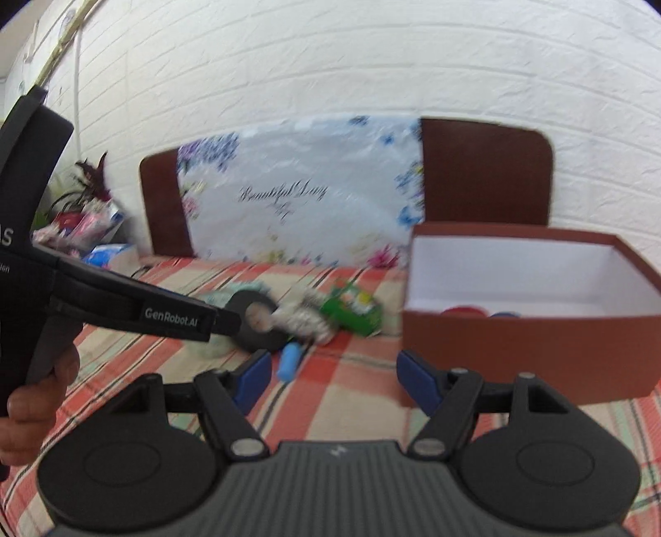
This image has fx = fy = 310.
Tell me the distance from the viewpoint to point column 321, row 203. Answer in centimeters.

48.5 cm.

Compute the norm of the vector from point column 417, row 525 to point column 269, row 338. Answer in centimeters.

28.5 cm.

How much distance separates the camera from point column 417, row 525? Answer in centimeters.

3.6 cm.

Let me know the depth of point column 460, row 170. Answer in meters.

0.398 m.

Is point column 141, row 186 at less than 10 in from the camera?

No.

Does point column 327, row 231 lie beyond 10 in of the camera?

Yes.

